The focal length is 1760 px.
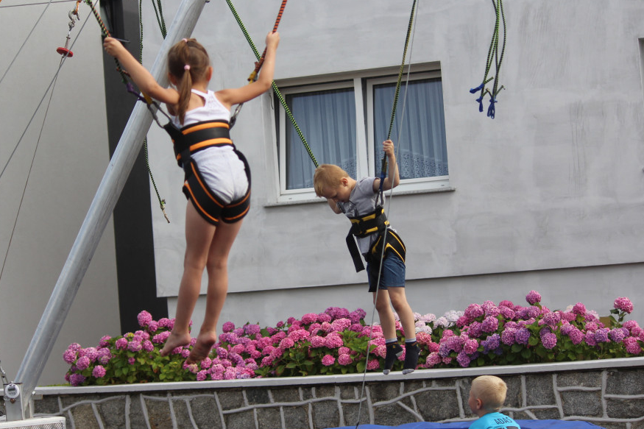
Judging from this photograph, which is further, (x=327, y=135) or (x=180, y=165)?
(x=327, y=135)

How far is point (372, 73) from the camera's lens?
51.8 feet

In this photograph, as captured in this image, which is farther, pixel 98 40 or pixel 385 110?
pixel 98 40

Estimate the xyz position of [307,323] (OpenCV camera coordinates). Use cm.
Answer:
(-12, 89, 1446)

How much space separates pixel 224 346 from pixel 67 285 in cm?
696

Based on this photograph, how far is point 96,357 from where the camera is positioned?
14497 mm

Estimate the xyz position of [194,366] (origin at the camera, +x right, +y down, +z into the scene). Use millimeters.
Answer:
(-1007, 1200, 13931)

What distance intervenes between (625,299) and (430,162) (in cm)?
297

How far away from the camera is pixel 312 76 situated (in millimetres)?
15908

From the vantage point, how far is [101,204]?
7870mm

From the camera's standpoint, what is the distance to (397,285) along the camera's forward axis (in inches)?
399

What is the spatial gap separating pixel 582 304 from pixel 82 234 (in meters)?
6.78

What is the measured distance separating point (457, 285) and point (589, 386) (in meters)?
2.81

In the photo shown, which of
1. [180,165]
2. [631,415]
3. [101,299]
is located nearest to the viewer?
[180,165]

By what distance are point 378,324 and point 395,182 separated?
15.7ft

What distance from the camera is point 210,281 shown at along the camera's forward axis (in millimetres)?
6814

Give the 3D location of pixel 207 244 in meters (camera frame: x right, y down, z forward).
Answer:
(-0.42, 0.11, 6.52)

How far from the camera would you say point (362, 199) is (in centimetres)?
1009

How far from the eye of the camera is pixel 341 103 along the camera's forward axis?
53.1ft

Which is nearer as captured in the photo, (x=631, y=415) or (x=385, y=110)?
(x=631, y=415)

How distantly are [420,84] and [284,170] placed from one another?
58.8 inches

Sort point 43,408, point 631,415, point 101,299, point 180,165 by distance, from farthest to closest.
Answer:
point 101,299 > point 43,408 > point 631,415 > point 180,165

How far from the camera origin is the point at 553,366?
485 inches
